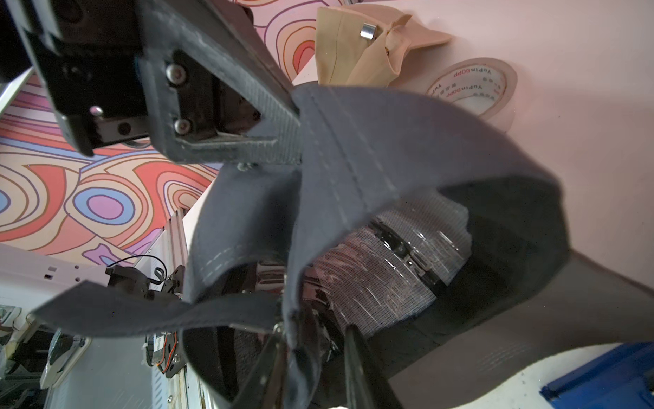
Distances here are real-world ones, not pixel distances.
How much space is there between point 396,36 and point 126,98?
0.342m

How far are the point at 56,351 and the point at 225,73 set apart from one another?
0.888 meters

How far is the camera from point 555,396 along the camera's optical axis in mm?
167

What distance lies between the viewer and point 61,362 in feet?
1.896

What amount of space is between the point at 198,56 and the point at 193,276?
8.0 centimetres

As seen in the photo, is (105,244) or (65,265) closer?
(65,265)

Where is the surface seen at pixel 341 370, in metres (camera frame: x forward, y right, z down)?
(0.164, 0.010, 0.107)

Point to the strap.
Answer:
(137, 314)

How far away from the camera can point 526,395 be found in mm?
187

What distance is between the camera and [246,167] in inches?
4.45

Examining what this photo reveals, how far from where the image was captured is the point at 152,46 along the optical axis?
0.093m

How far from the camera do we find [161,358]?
1.327 ft

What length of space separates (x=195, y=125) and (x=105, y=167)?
616 mm

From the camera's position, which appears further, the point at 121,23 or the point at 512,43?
the point at 512,43

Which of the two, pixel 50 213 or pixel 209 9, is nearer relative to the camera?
pixel 209 9

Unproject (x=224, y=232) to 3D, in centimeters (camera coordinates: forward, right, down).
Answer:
(9.3, -4.1, 1.0)

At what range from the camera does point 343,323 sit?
0.692ft

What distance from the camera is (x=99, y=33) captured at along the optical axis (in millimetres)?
83
